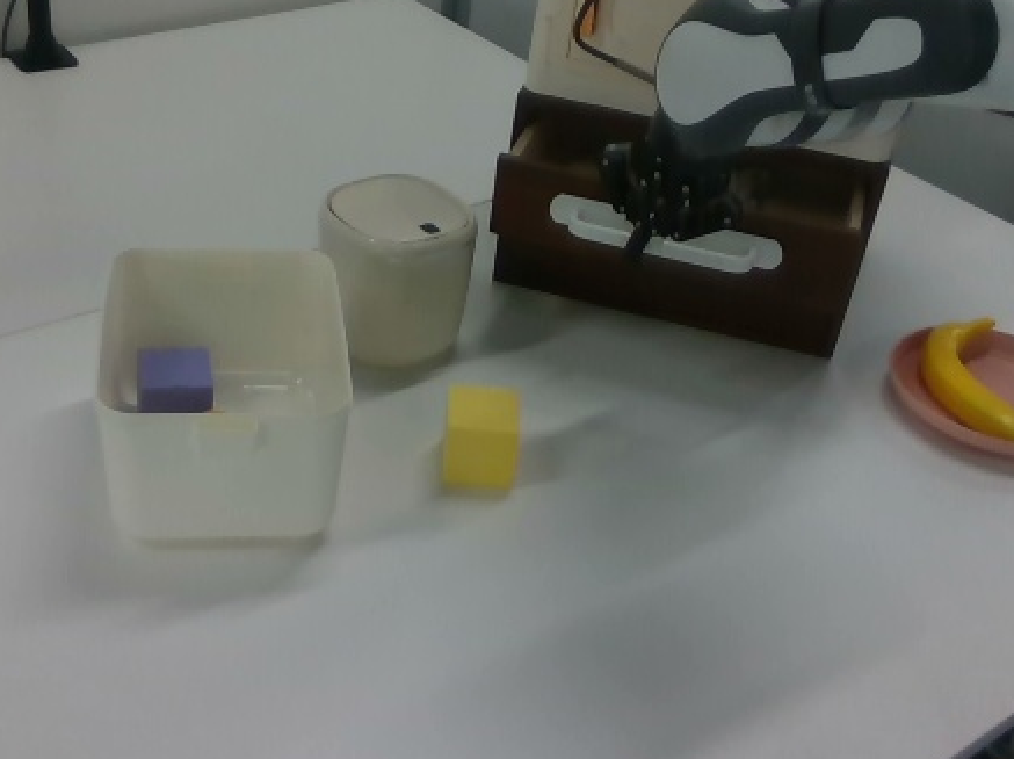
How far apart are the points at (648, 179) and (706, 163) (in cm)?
6.2
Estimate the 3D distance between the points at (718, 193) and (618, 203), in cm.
8.5
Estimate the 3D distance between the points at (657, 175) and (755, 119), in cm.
25.4
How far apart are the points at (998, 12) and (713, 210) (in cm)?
42.0
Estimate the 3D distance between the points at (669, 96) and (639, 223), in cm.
26.8
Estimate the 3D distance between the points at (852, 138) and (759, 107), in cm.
11.9
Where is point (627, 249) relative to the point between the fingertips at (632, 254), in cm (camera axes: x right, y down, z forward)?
-0.6, -0.3, -1.5
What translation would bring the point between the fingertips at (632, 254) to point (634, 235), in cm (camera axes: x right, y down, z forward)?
-0.2, -1.4, -2.7
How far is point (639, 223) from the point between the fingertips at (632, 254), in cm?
4.6
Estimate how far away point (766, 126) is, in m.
0.89
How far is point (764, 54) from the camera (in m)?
0.85
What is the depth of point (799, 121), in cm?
90.7
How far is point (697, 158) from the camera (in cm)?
108.3
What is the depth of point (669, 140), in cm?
108.5
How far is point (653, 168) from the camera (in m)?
1.13
